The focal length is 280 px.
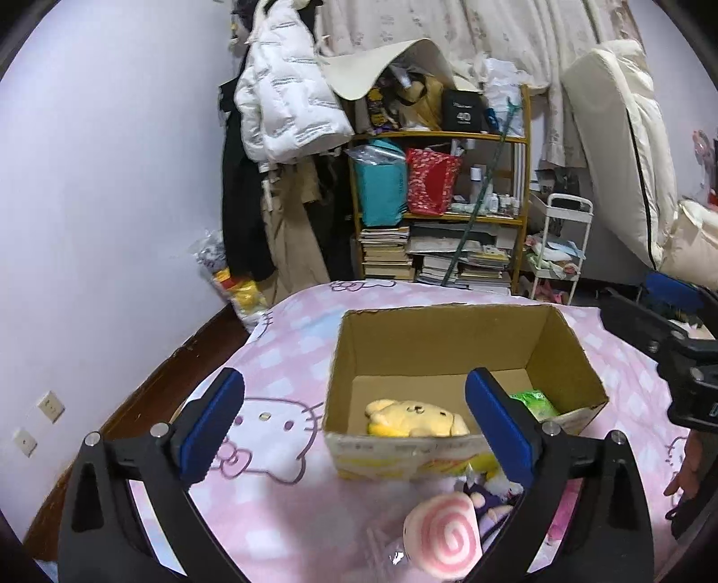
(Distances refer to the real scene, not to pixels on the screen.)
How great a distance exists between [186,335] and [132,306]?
1.000 ft

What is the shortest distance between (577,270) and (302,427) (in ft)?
3.333

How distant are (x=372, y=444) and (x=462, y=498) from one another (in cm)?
9.5

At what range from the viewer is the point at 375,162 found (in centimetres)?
90.0

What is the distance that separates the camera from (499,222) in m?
0.940

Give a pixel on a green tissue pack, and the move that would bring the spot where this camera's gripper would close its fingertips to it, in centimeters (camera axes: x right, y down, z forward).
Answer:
[534, 402], offset (19.6, 8.5, 10.9)

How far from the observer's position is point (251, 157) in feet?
2.702

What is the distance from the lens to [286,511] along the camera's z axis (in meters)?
0.201

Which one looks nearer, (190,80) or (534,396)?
(534,396)

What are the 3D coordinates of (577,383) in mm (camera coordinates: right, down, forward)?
(221, 91, 198)

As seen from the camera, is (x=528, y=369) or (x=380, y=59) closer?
(x=528, y=369)

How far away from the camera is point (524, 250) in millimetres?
953

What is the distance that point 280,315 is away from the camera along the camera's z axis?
1.750 feet

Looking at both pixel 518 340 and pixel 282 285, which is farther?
pixel 282 285

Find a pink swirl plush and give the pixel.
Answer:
(442,534)

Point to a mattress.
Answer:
(619, 171)

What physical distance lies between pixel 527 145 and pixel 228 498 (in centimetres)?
118.2

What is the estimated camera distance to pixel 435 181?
0.940 m

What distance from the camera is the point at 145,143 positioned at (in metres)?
0.683

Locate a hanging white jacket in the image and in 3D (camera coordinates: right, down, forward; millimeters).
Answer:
(287, 108), at (-187, -512, 631)

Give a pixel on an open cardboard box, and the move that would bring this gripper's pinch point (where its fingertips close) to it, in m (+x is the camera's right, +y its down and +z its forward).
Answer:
[395,444], offset (0.027, 0.068, 0.035)

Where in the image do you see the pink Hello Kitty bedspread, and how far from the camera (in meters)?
[269,413], 0.320 meters

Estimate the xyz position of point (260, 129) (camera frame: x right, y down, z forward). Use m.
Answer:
(-0.298, -0.514, 0.731)
